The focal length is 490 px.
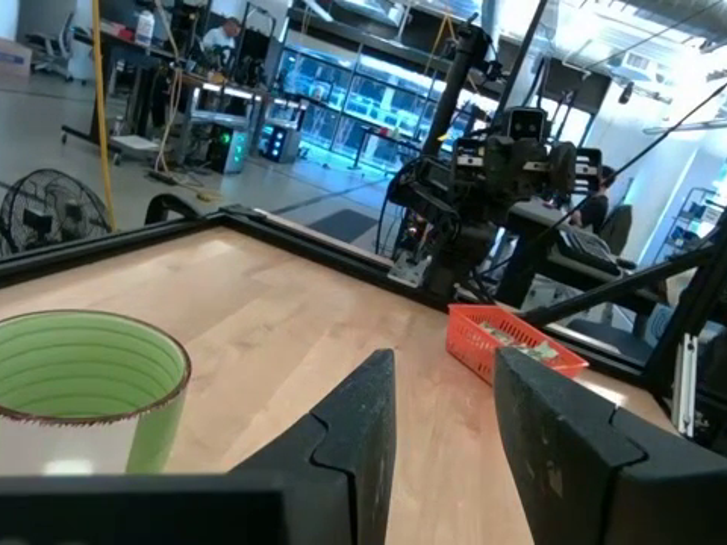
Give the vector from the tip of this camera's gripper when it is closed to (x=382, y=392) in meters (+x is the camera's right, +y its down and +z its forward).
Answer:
(-0.014, 0.000, -0.025)

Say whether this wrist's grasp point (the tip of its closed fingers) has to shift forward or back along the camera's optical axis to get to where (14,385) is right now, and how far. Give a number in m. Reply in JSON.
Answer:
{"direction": "forward", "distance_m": 0.120}

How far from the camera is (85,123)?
4.96 metres

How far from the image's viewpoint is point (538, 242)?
4.250 feet

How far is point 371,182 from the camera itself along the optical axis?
4920 mm

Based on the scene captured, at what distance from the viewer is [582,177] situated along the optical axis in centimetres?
58.1

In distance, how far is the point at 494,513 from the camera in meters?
0.36

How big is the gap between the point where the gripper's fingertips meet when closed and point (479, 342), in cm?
48.8

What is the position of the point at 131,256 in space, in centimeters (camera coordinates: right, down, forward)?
(-27.3, -1.9, 59.4)

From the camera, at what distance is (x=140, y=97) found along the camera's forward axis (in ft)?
14.18

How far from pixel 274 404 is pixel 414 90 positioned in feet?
15.41

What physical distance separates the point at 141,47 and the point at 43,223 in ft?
9.74

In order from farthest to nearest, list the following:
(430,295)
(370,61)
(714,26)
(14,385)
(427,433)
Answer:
(370,61)
(714,26)
(430,295)
(427,433)
(14,385)

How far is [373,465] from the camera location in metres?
0.07

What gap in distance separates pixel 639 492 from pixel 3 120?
530.3 centimetres

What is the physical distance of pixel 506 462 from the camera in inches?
16.87

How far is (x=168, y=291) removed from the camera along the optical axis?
1.784 feet

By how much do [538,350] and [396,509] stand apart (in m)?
0.33

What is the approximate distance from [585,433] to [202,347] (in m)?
0.44

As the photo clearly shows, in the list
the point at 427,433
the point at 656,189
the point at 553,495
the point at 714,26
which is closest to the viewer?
the point at 553,495

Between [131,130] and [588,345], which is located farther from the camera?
[131,130]

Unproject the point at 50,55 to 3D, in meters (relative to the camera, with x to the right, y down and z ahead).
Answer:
(-3.322, -2.316, 5.425)

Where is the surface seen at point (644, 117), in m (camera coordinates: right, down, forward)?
(2.613, -1.446, 4.376)

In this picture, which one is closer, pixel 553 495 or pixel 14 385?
pixel 553 495

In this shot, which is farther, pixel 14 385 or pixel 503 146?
pixel 503 146

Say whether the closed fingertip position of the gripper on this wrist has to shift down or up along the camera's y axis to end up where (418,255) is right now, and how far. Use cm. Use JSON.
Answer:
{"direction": "up", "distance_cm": 4.9}

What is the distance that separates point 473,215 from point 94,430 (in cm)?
62.2
